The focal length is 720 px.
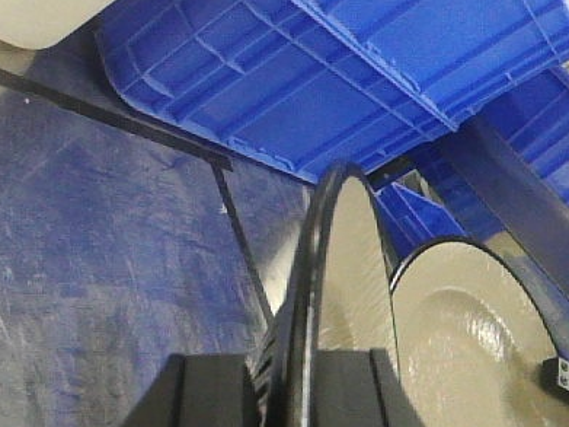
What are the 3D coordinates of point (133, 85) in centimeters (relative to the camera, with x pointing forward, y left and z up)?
(56.6, 11.9, 10.1)

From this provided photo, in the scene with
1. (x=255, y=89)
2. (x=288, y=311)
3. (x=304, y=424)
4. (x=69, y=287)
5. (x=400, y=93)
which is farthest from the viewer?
(x=400, y=93)

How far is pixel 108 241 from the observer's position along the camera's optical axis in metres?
0.478

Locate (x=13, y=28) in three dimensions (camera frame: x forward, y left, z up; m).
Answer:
(0.476, 0.179, 0.122)

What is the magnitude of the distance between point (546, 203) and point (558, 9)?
258mm

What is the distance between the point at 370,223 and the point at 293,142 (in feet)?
1.723

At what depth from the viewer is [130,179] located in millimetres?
540

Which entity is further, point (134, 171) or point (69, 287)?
point (134, 171)

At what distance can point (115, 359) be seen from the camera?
0.425 meters

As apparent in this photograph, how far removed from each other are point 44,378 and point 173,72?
28.3 cm

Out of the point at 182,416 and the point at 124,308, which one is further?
the point at 124,308

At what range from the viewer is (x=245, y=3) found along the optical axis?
0.523m

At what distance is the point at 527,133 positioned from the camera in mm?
1025

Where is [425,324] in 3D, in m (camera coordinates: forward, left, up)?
(0.375, -0.074, -0.058)

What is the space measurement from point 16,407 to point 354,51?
40.5 cm

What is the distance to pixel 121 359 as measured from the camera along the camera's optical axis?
1.410 feet

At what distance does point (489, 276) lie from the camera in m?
0.422

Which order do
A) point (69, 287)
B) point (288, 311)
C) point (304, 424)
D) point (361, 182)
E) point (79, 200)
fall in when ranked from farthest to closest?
1. point (79, 200)
2. point (69, 287)
3. point (361, 182)
4. point (288, 311)
5. point (304, 424)

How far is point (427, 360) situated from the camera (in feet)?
1.206

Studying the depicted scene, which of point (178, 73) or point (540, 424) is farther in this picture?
point (178, 73)

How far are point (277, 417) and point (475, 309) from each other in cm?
33.9

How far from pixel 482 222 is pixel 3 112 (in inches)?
24.20

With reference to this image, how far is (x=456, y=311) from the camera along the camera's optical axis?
40.2cm
